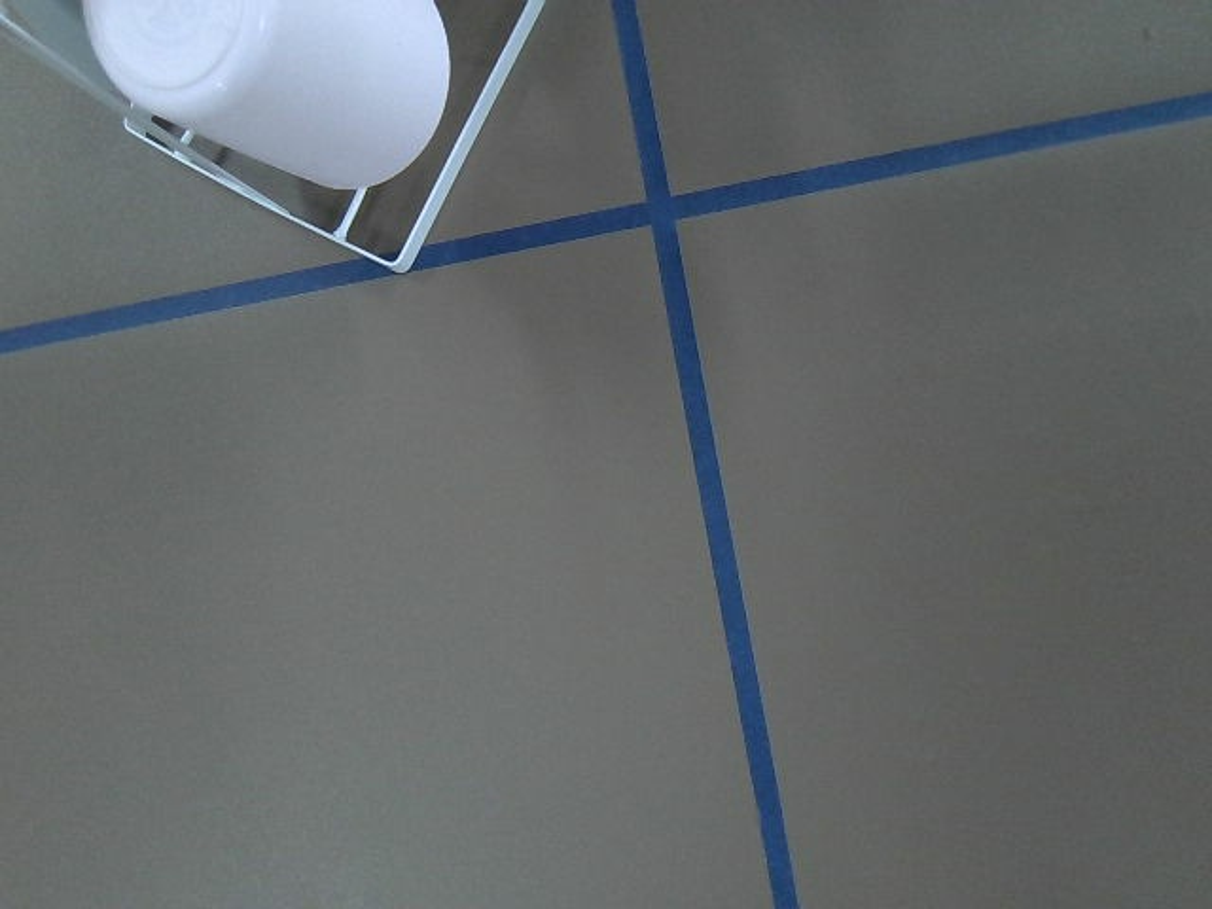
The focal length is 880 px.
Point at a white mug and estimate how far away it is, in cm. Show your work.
Position in the image: (326, 89)
Endpoints: (127, 94), (445, 94)
Size in the image = 445 − 127 = 318 px
Physical size ≈ 9.4 cm
Distance from the camera = focal length × physical size / size in the image = 880 × 9.4 / 318 = 26.0 cm
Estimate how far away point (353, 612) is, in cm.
37.9
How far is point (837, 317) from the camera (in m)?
0.364
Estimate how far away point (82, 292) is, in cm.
38.6
